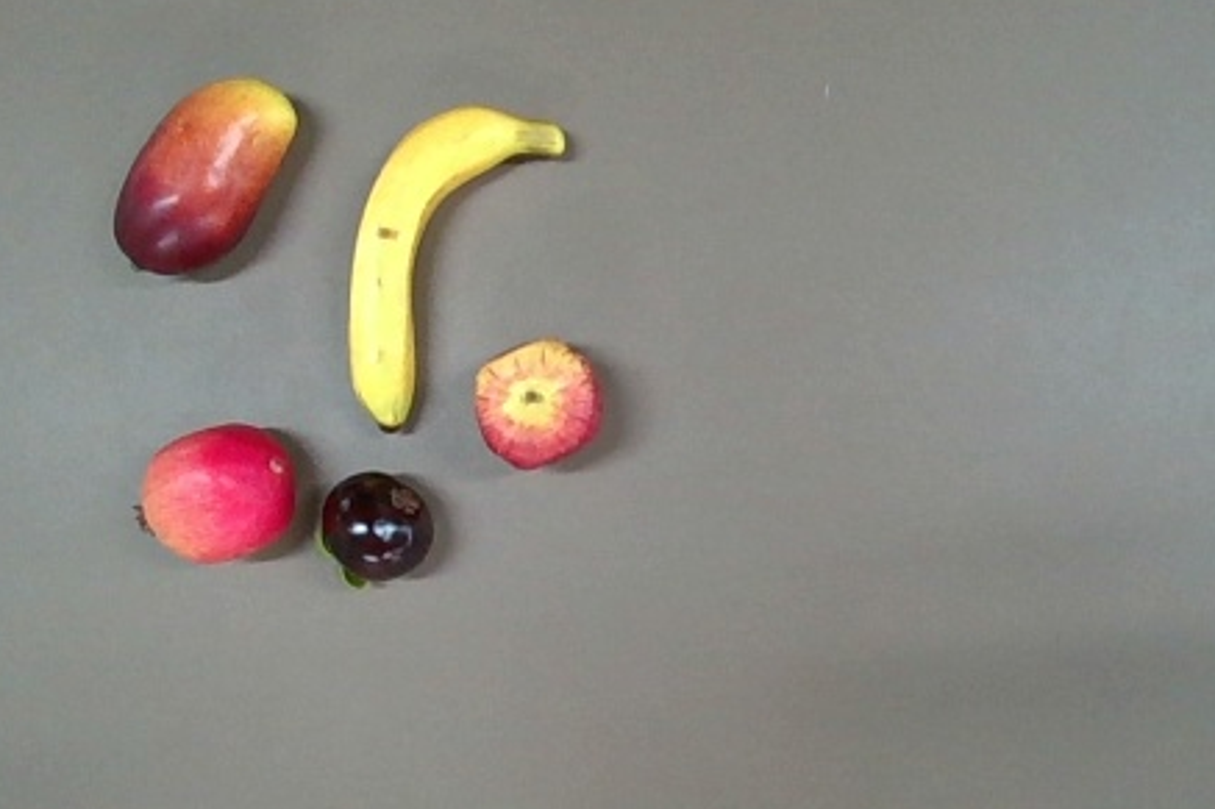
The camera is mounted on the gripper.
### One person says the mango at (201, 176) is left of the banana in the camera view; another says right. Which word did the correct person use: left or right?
left

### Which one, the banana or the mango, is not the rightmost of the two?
the mango

